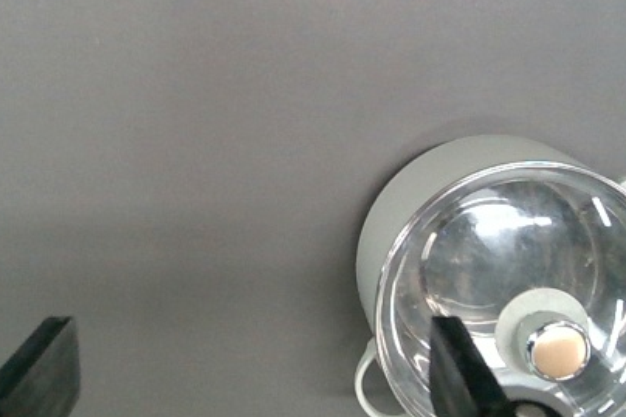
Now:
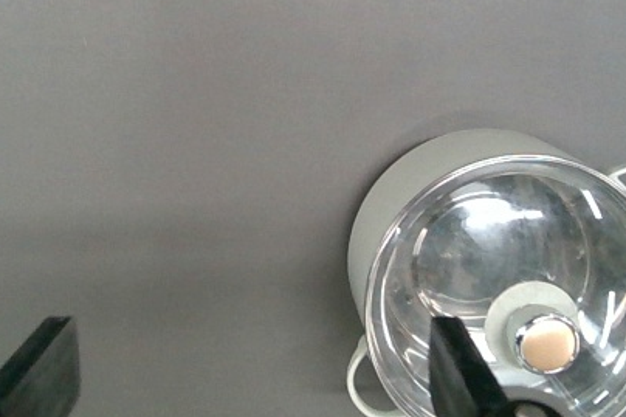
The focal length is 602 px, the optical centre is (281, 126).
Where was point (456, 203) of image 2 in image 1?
[465, 209]
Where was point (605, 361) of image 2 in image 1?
[613, 368]
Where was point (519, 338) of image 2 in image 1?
[530, 345]
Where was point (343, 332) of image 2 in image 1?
[351, 335]
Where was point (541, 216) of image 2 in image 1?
[551, 223]
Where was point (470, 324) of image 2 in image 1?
[478, 329]
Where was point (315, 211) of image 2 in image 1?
[324, 214]
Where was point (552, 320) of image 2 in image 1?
[563, 326]
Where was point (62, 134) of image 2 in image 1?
[72, 132]
